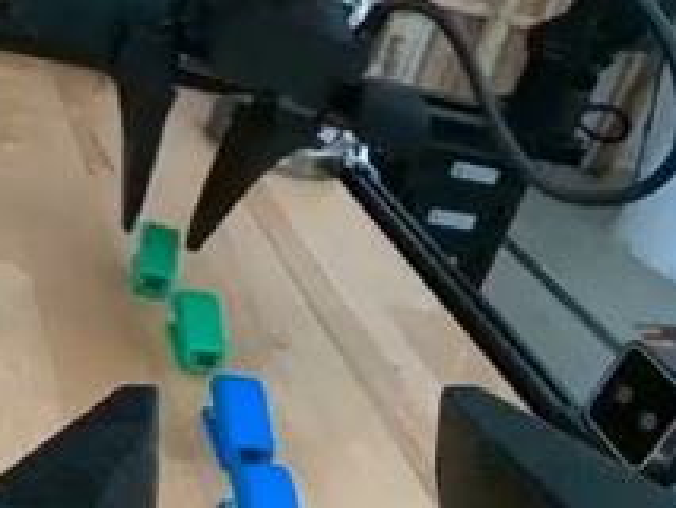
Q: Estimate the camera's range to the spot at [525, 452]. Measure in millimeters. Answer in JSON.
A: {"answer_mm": 90}
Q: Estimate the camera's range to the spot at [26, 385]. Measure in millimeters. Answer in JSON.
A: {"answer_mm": 391}
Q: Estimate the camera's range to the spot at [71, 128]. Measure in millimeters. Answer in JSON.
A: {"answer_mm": 641}
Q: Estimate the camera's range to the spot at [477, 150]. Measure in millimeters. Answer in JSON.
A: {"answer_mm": 949}
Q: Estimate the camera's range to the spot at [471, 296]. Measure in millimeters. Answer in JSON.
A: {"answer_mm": 615}
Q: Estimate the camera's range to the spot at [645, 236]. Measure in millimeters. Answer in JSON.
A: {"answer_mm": 3120}
